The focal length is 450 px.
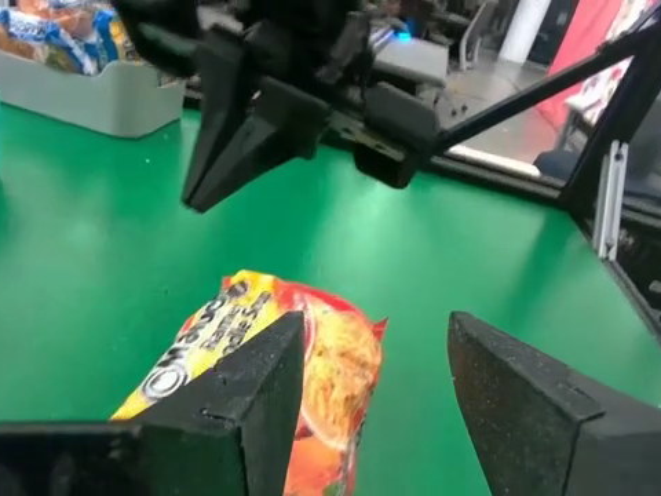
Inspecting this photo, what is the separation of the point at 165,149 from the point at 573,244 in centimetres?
45.9

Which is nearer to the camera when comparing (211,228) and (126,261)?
(126,261)

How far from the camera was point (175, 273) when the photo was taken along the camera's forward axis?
1.018 feet

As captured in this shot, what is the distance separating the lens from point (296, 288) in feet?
0.847

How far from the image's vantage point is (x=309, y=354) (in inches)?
8.39

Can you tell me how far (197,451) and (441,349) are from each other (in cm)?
27.9

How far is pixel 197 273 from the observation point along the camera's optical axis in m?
0.315

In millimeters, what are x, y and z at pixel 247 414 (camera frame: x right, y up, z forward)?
(-11, -23, 61)

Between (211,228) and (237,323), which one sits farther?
(211,228)

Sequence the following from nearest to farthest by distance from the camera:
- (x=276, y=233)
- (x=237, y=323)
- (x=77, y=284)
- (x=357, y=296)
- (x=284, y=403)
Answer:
(x=284, y=403) → (x=237, y=323) → (x=77, y=284) → (x=357, y=296) → (x=276, y=233)

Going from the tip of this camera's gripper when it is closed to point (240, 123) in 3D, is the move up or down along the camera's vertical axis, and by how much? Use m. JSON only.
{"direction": "up", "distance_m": 0.085}

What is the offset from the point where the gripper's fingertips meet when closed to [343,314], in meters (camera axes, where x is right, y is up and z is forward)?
(-0.004, -0.017, 0.140)

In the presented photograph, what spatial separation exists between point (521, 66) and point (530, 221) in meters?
5.286

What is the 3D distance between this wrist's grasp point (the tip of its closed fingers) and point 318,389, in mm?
103

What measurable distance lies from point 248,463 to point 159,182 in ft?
1.270

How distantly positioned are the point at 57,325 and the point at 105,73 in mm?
281

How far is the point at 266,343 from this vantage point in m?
0.085

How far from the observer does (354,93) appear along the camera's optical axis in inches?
9.19

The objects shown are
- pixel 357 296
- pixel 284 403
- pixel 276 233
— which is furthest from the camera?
pixel 276 233

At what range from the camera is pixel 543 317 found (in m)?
0.365

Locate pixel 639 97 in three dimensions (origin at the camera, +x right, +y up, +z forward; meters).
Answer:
(0.355, 0.173, 0.503)

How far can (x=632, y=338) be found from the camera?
0.367 metres

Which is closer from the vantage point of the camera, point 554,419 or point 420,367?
point 554,419

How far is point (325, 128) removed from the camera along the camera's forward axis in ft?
0.767

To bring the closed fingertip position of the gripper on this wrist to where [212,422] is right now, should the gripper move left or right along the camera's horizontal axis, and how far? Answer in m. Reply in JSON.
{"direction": "left", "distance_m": 0.027}

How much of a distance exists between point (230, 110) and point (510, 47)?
5.612 m

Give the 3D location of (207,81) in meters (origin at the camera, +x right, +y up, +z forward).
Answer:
(-0.062, 0.084, 0.226)
